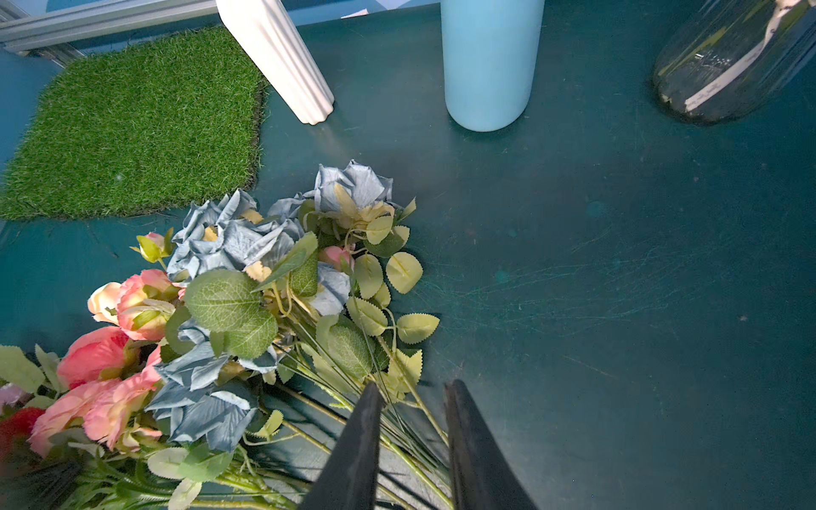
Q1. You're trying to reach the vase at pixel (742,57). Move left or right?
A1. right

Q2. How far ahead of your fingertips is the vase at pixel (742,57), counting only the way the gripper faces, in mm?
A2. 200

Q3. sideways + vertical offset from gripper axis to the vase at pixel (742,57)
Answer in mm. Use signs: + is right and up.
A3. (263, 108)

